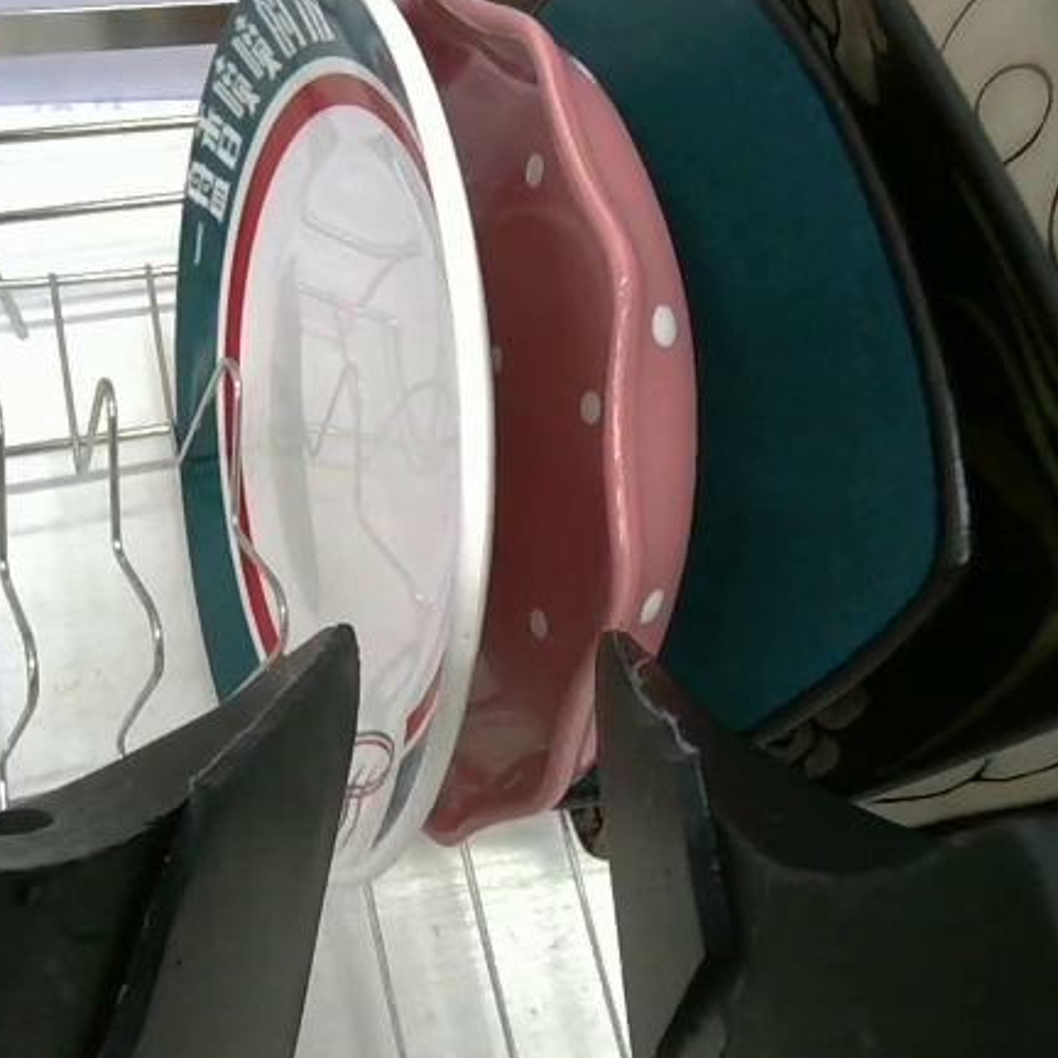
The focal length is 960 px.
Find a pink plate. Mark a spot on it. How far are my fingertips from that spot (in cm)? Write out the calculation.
Where the fingertips would meet: pixel (474, 655), depth ≈ 14.9 cm
Pink plate: pixel (589, 314), depth ≈ 15.4 cm
Ahead = object depth - fingertip depth = 15.4 - 14.9 = 0.5 cm
Right of the fingertips ≈ 1.8 cm
Down from the fingertips ≈ -5.4 cm
Straight-line distance = √(ahead² + right² + down²) = √(0.5² + 1.8² + (-5.4)²) = 5.7 cm
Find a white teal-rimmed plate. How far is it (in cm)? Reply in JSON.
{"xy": [326, 258], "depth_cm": 21.7}
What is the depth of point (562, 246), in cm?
15.8
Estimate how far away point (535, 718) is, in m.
0.177
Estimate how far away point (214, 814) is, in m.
0.080
